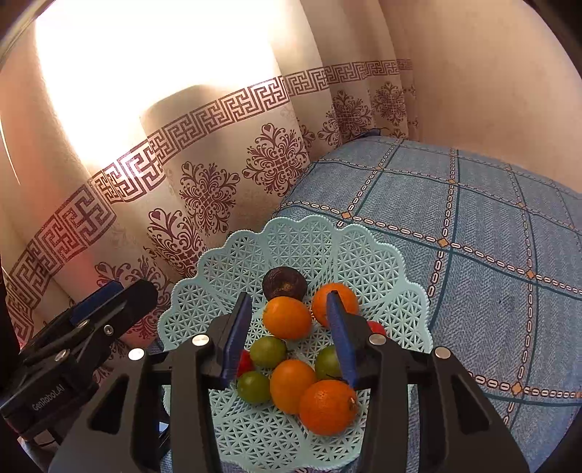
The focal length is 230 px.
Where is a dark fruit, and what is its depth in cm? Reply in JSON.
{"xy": [283, 279], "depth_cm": 20.2}
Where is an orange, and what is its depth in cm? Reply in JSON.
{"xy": [291, 376], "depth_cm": 13.4}
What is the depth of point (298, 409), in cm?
12.3
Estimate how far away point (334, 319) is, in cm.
9.7
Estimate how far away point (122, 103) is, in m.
0.144
